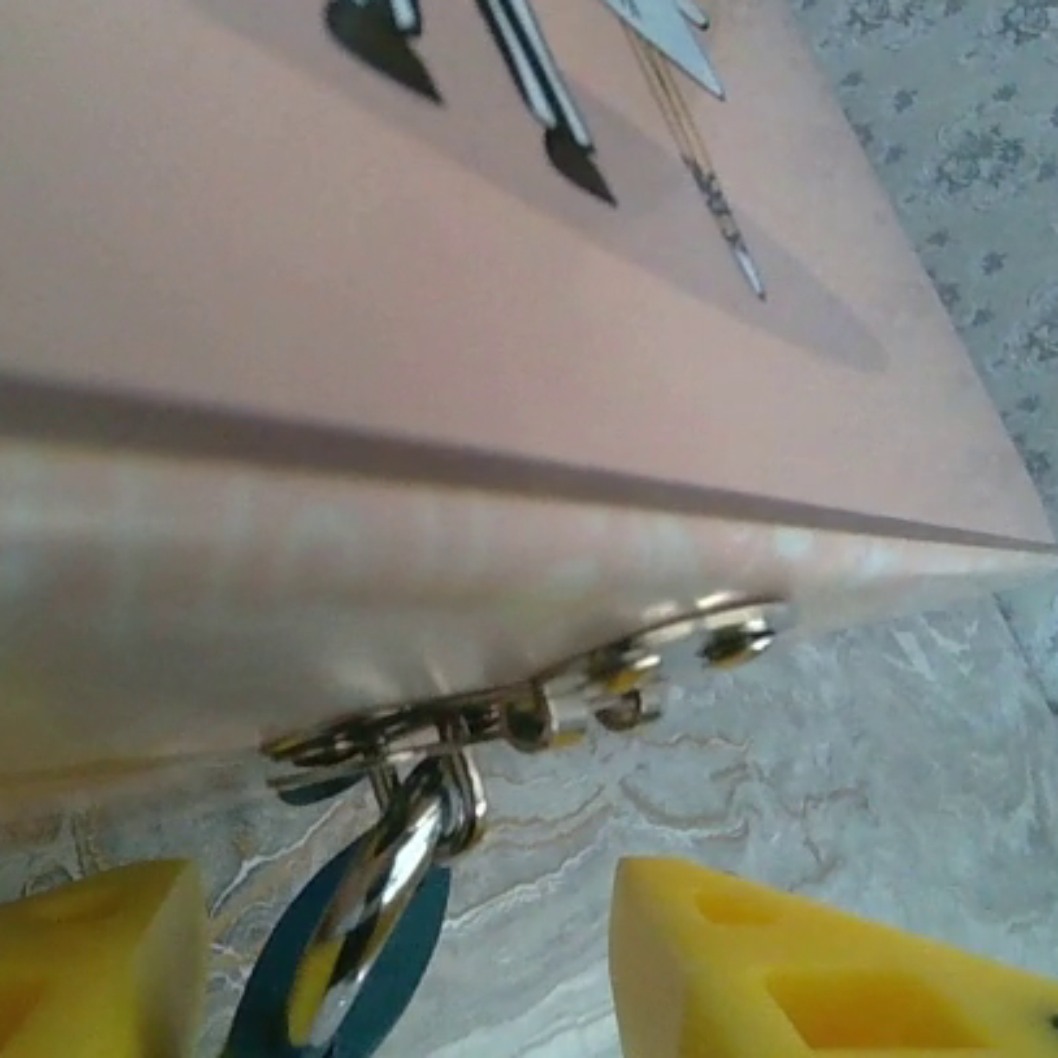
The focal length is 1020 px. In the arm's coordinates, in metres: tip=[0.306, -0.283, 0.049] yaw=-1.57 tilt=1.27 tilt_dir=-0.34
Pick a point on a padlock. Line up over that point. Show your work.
Padlock: pixel (331, 1009)
Where the gripper would land: (406, 913)
Error right in the image ≈ -0.003 m
Error up in the image ≈ -0.008 m
Image right, in the arm's axes = (cos(yaw), sin(yaw)) = (cos(-1.57), sin(-1.57)) = (0.001, -1.000)
Image up, in the arm's axes = (-sin(yaw), cos(yaw)) = (1.000, 0.001)
Move = error right × image right + error up × image up = -0.003 × (0.001, -1.000) + (-0.008) × (1.000, 0.001) = (-0.008, 0.003) m
New position = tip + move = (0.306, -0.283) + (-0.008, 0.003) = (0.298, -0.280) m
Length of the move = √((-0.008)² + 0.003²) = 0.009 m
Lined up to begin with (within 0.02 m)? 0.009 < 0.02, so yes
